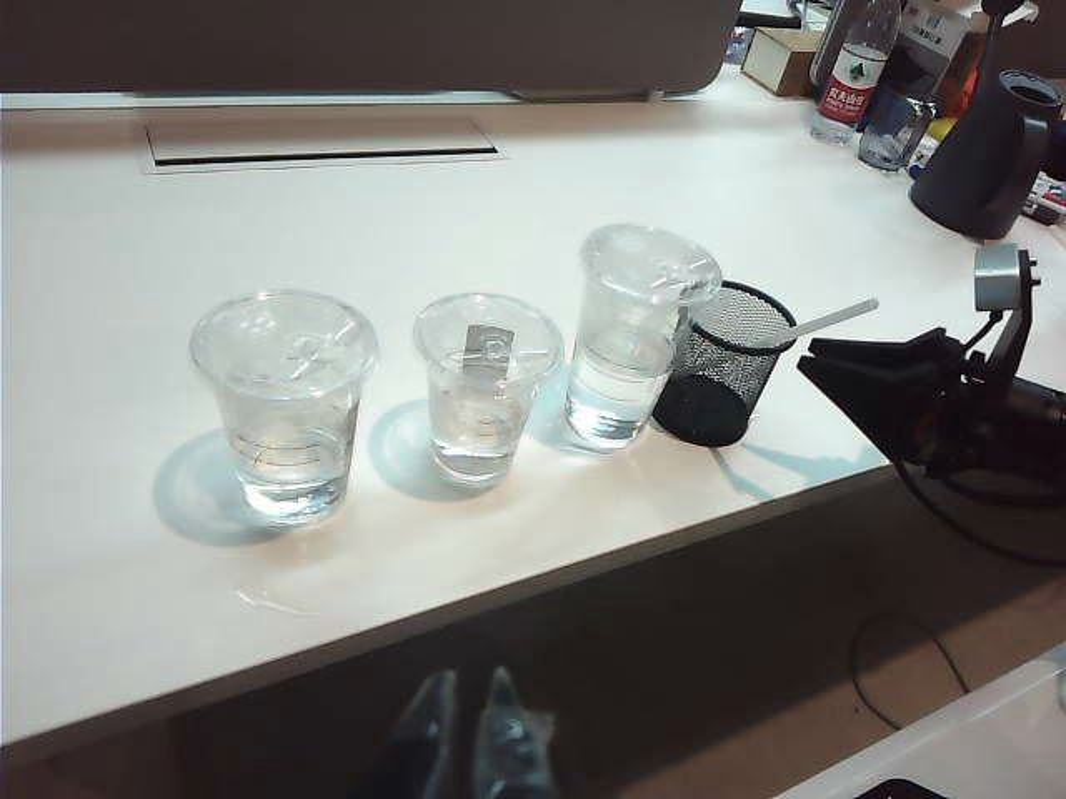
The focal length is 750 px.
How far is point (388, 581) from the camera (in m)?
0.46
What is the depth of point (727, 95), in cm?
122.3
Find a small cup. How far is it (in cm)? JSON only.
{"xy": [485, 392], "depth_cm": 45.7}
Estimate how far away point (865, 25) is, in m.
1.06
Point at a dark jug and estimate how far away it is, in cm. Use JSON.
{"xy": [986, 150], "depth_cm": 92.1}
